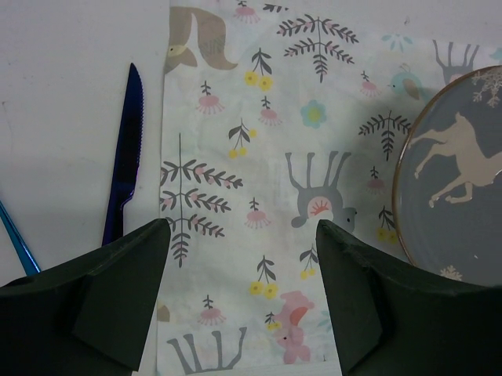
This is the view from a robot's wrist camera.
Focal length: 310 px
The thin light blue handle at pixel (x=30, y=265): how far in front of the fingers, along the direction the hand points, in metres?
0.027 metres.
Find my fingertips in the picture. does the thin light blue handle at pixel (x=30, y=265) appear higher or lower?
Lower.
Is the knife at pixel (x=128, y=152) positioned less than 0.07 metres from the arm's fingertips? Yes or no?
No.
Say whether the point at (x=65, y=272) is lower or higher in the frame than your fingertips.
Lower.
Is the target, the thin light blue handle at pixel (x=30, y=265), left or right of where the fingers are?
Left.
